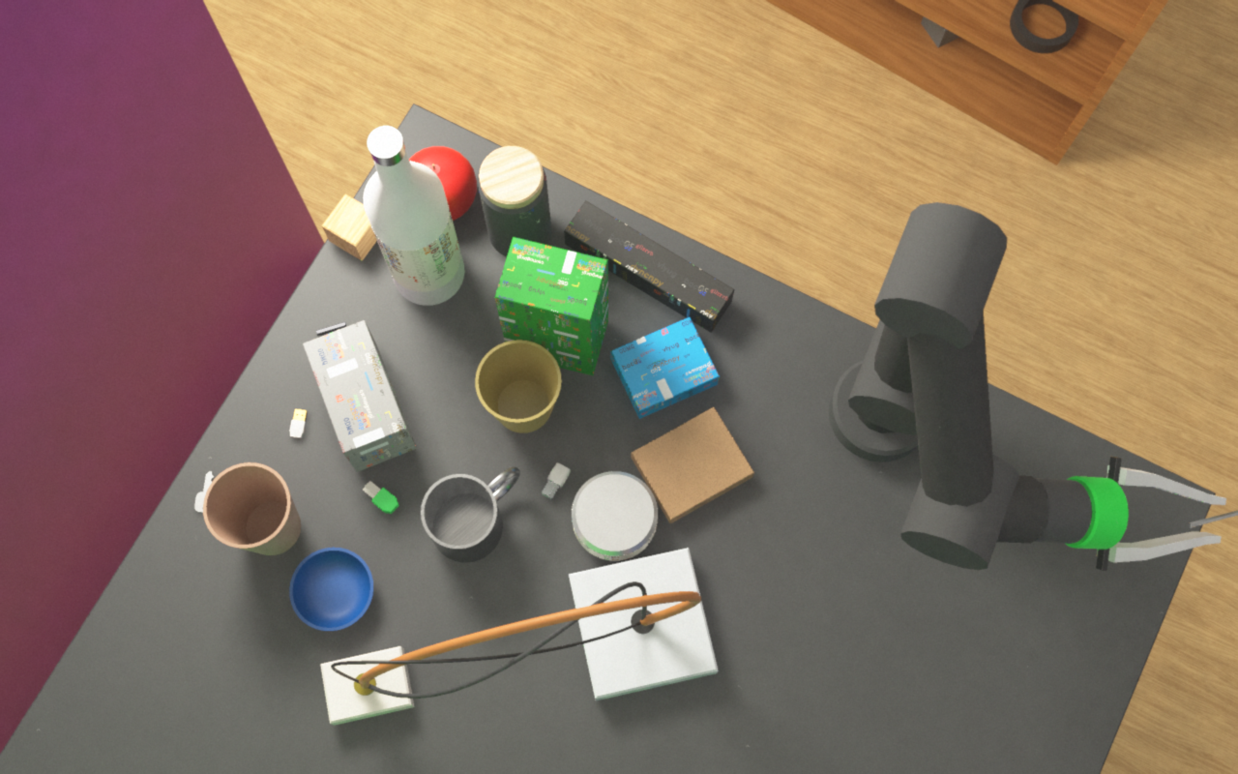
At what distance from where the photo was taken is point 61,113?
1.480 m

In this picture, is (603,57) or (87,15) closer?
(87,15)

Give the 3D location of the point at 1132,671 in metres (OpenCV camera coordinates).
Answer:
(0.501, 0.278, 1.388)

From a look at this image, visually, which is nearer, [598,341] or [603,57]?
[598,341]

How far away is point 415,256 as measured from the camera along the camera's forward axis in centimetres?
136.9

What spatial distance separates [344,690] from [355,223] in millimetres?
474

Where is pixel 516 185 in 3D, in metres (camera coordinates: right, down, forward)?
(-0.099, -0.196, 1.381)

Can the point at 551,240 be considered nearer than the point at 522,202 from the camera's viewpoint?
No

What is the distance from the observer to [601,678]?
1.356m

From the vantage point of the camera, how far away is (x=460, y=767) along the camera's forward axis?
135.9cm

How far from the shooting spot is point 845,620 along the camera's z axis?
4.599ft

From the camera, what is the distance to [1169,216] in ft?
7.790

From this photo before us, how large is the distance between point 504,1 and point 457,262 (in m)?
1.170

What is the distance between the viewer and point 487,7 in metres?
2.486

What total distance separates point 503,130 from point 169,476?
0.792 metres

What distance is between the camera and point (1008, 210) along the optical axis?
2376mm

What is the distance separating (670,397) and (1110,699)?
0.519 metres
